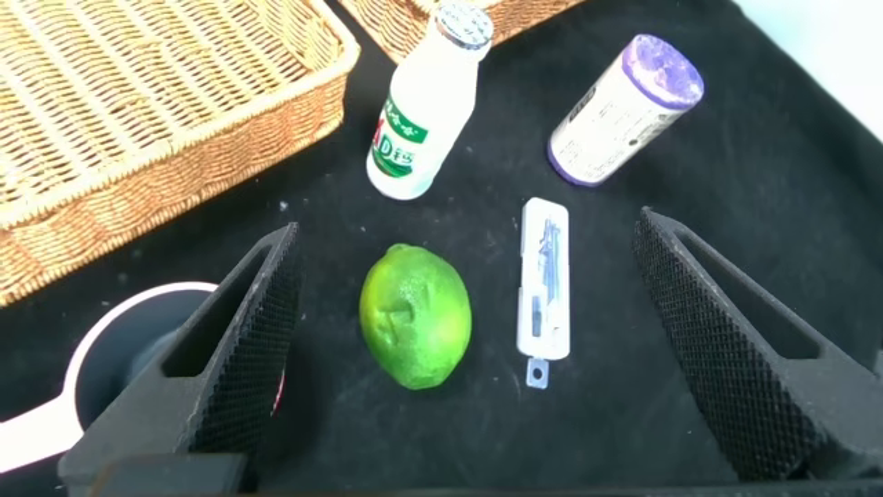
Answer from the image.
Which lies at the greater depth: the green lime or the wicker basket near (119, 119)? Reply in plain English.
The wicker basket lies farther out.

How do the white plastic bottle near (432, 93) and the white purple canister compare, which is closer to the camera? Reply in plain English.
Looks like the white plastic bottle.

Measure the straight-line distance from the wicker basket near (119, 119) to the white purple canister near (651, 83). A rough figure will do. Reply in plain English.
Approximately 355 mm.

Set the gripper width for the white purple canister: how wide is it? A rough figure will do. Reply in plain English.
My estimate is 60 mm.

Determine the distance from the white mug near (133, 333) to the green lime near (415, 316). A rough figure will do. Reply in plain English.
Just about 144 mm.

